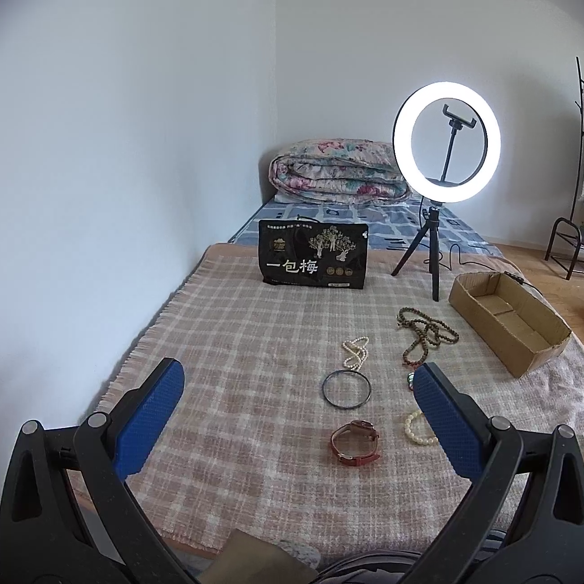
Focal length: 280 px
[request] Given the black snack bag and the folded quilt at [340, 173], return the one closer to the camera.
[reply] black snack bag
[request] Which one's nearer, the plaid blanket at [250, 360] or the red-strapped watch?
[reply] red-strapped watch
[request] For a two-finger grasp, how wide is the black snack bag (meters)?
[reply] 0.143
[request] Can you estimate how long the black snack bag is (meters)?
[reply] 0.237
